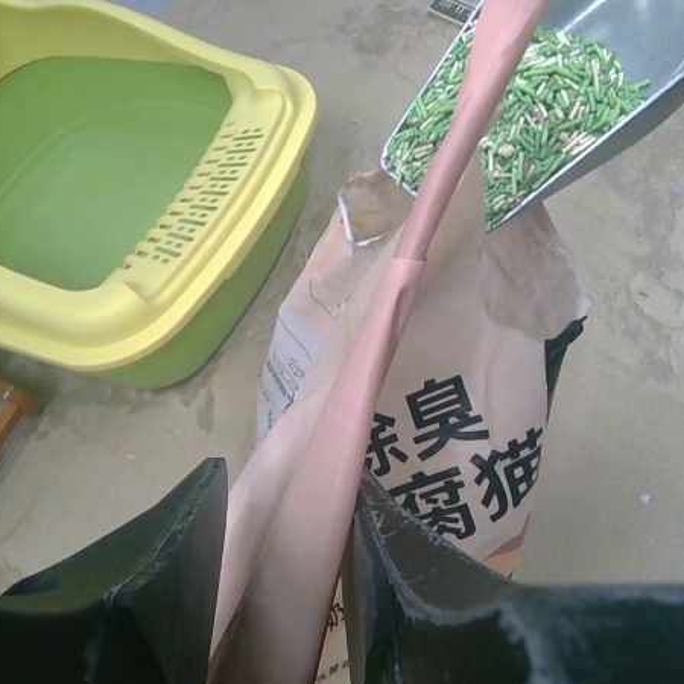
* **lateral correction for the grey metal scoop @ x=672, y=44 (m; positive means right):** +0.119
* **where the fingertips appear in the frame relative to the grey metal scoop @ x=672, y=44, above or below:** below
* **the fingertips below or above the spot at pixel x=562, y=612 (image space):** above
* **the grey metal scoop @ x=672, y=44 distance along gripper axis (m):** 0.112
